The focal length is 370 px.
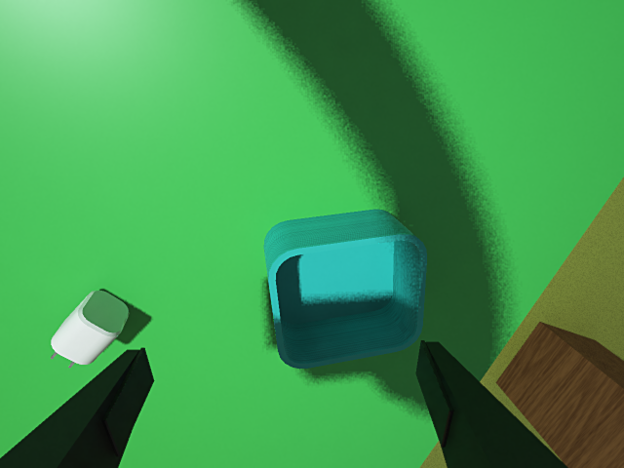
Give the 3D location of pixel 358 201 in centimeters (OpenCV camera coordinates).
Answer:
(3.4, -2.4, 27.2)

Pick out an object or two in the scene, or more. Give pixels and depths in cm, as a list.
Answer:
- charger (90, 328): 23.0 cm
- tray (344, 287): 29.5 cm

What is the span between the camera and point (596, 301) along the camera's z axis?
67.26 inches

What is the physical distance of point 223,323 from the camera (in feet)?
0.954

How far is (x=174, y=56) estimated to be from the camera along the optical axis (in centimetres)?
21.5

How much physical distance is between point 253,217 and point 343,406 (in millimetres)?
209

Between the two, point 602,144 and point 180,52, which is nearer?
point 180,52

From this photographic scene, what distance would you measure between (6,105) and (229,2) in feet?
0.461

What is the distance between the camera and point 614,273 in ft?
5.447

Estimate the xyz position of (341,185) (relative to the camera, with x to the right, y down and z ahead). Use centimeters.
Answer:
(2.1, -3.5, 26.5)

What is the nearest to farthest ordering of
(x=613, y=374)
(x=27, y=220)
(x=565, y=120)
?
1. (x=27, y=220)
2. (x=565, y=120)
3. (x=613, y=374)

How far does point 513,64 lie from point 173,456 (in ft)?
1.391

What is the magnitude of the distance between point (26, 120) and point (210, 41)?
0.116m

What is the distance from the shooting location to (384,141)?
25.8 cm

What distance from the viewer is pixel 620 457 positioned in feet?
4.150

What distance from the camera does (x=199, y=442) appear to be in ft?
1.097

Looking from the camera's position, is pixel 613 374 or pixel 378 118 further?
pixel 613 374

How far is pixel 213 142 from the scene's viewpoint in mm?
238
